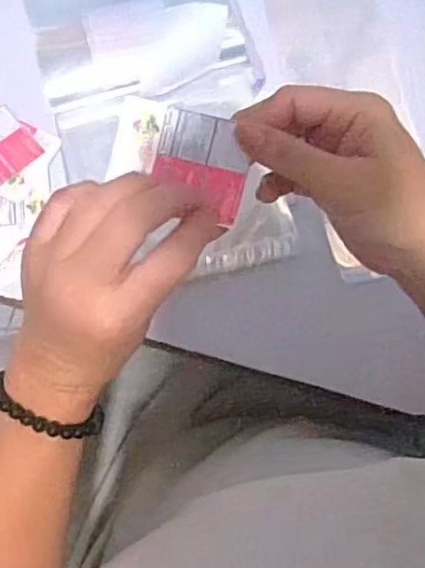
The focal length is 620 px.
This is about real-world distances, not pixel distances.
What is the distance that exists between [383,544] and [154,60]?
0.343m

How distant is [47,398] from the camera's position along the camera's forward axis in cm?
33.0

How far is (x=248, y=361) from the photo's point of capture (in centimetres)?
46.0

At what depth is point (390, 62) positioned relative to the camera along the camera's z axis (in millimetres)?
491

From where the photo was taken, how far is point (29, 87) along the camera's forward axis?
479 millimetres

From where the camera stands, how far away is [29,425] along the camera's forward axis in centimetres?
33.3

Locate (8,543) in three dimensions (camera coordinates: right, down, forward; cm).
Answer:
(-10.9, 13.4, 34.3)

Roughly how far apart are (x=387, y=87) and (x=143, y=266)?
0.301 metres

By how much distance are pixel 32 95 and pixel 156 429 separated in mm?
310

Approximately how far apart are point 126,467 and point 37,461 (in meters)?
0.227

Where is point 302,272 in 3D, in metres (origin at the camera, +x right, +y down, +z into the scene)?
(0.064, -0.012, 0.455)

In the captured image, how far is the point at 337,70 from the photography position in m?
0.489

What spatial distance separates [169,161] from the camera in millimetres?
324

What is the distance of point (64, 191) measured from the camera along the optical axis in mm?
299

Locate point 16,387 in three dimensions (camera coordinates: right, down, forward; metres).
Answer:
(-0.106, 0.053, 0.335)

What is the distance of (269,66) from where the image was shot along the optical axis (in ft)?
1.571

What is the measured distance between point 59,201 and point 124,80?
192mm
